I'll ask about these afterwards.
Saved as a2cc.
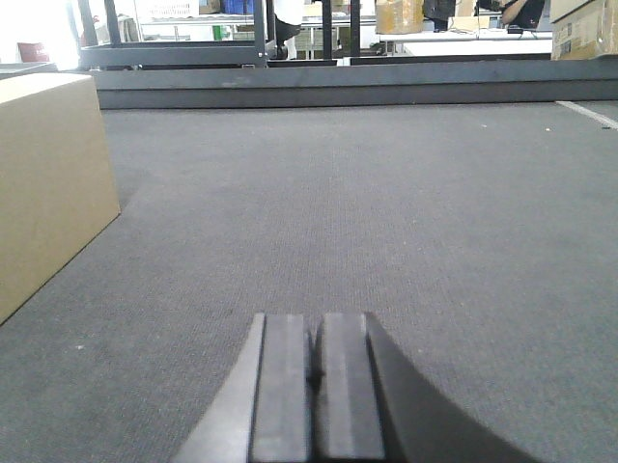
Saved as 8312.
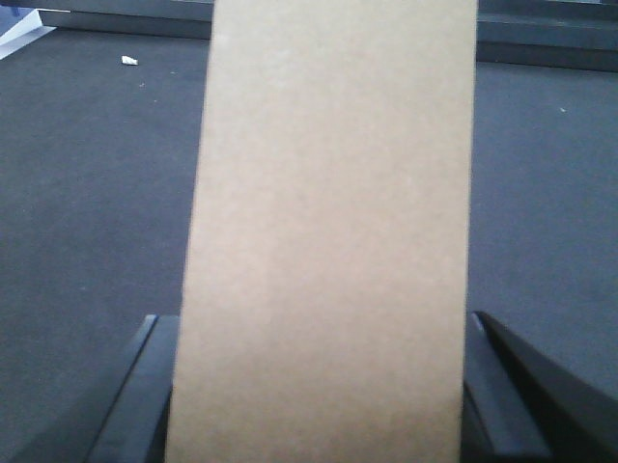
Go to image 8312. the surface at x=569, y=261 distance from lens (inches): 21
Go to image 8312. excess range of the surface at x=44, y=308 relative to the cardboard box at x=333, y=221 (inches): 16
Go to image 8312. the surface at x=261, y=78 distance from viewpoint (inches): 3
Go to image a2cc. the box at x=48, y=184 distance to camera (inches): 17
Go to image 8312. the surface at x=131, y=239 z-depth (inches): 22
